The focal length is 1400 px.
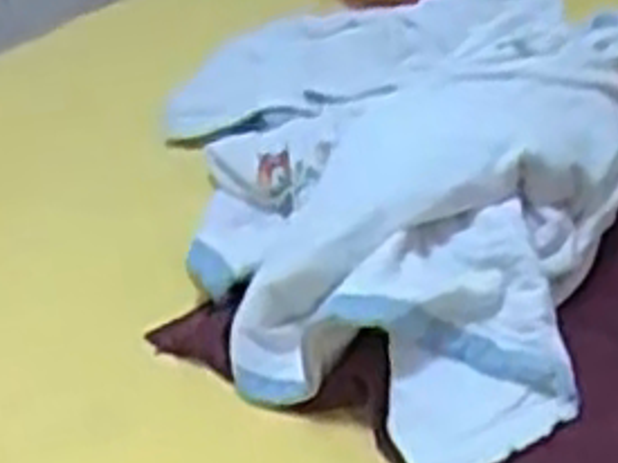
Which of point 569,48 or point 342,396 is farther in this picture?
point 569,48

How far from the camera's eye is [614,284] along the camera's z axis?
1.416m

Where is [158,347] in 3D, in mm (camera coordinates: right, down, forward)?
(-157, 121, 1490)

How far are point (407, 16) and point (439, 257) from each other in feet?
1.874

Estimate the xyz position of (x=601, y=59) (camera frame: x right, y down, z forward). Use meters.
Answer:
(0.333, -0.197, 1.569)

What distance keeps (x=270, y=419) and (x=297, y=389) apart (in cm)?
4.4

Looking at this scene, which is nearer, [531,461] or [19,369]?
[531,461]

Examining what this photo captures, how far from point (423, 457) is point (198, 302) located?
1.236 feet

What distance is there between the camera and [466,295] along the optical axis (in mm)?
1311

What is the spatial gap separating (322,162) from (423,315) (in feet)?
0.998

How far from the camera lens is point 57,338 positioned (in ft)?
5.275

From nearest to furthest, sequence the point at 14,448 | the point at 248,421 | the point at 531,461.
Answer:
1. the point at 531,461
2. the point at 248,421
3. the point at 14,448

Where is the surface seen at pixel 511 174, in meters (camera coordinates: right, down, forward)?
(0.195, -0.055, 1.339)

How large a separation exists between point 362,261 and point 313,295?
2.71 inches

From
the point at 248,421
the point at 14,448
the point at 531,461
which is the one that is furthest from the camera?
the point at 14,448

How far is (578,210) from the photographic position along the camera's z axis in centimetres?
141.8

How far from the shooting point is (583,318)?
1.394 m

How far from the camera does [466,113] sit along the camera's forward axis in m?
1.492

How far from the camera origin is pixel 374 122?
152.4cm

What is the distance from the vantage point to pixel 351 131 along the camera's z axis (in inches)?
60.30

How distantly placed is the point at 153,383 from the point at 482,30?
541mm

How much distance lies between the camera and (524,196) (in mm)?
1343
